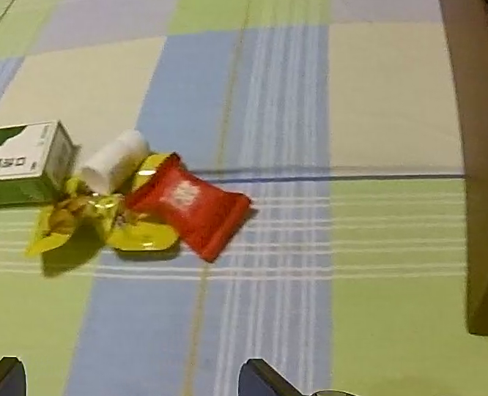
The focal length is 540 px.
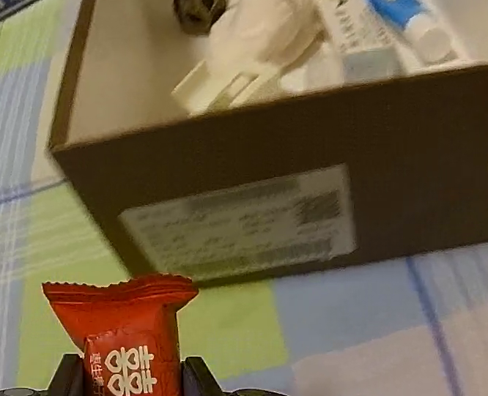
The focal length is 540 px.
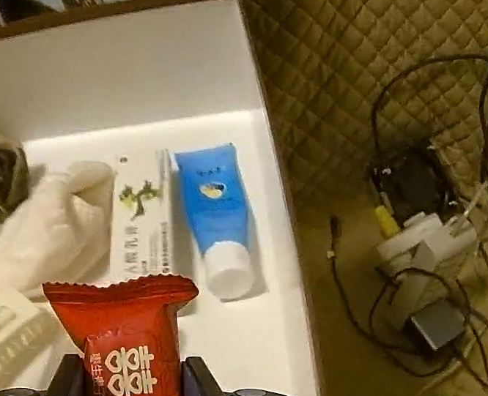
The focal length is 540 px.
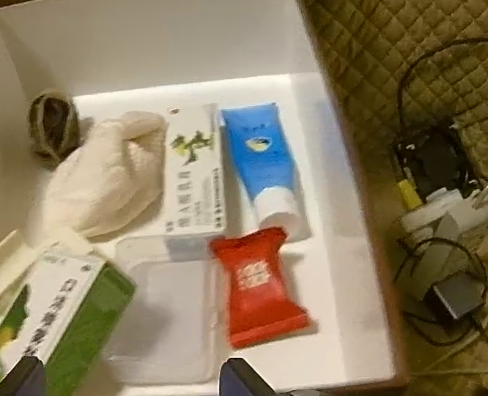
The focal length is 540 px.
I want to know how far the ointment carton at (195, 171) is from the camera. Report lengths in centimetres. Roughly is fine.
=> The depth is 37cm.
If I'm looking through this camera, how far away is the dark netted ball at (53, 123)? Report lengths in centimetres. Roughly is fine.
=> Around 40cm.
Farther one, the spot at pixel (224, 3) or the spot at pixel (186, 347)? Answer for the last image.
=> The spot at pixel (224, 3) is the farther one.
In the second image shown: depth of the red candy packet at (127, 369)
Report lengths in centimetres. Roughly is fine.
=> Looks like 13cm.
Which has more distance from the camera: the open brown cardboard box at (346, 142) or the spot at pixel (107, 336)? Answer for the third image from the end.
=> The open brown cardboard box at (346, 142) is the farther one.
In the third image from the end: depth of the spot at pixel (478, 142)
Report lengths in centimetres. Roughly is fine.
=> Roughly 23cm from the viewpoint.
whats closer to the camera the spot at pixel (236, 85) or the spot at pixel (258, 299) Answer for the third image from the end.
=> The spot at pixel (258, 299), by the look of it.
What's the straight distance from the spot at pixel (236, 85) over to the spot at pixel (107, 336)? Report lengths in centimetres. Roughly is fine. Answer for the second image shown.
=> Approximately 26cm.
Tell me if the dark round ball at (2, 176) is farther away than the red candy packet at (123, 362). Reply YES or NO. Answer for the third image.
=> YES
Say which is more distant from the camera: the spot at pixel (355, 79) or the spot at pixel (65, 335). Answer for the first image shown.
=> I'd go with the spot at pixel (355, 79).
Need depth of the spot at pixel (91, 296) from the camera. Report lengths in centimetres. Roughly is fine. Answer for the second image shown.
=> Its depth is about 14cm.
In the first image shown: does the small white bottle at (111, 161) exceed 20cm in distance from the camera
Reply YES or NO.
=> YES
